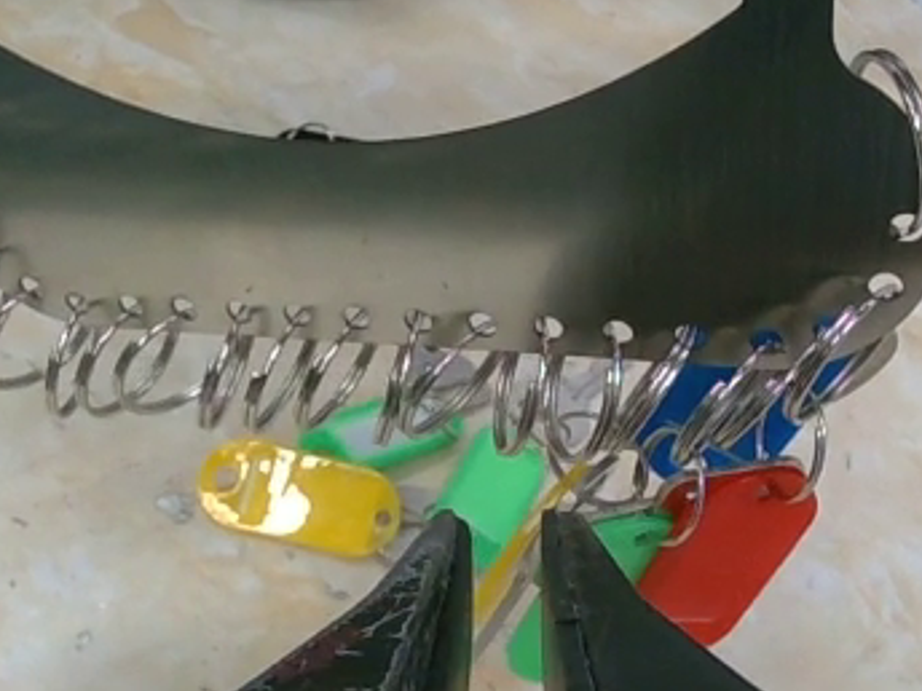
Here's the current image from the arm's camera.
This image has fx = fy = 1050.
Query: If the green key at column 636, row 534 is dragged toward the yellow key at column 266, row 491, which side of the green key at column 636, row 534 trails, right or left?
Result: right
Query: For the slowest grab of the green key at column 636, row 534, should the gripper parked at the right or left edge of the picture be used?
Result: left
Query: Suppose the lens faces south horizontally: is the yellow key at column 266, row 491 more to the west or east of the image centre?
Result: east
